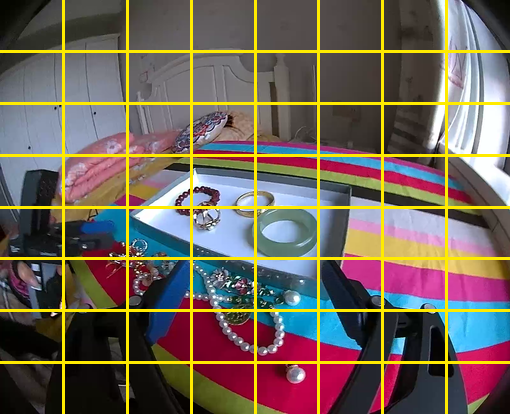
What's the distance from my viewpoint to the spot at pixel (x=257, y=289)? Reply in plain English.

The distance between the lens and the spot at pixel (x=257, y=289) is 17.8 cm.

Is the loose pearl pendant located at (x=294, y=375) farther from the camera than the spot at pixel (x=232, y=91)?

No

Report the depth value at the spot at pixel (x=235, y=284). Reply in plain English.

The distance from the camera to the spot at pixel (x=235, y=284) is 18.1 cm.

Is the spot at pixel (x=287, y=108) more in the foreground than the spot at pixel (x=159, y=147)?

Yes

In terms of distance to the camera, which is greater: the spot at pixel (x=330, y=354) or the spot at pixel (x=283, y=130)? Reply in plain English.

Ranking the spot at pixel (x=330, y=354) and the spot at pixel (x=283, y=130) by depth, the farther comes out as the spot at pixel (x=283, y=130).

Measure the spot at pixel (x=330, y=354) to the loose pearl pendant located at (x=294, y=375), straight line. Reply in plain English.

The direct distance between the spot at pixel (x=330, y=354) and the loose pearl pendant located at (x=294, y=375) works out to 3.7 cm.

